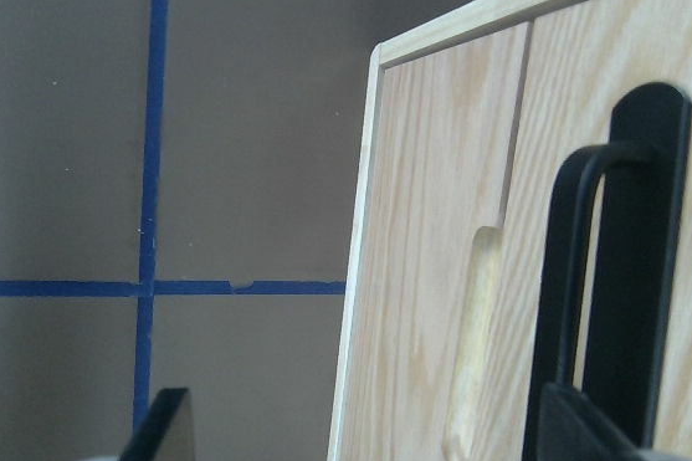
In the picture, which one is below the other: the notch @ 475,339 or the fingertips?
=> The fingertips
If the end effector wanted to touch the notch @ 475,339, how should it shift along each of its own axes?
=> 0.060m right, 0.023m down and 0.122m forward
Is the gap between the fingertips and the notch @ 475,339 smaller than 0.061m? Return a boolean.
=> False
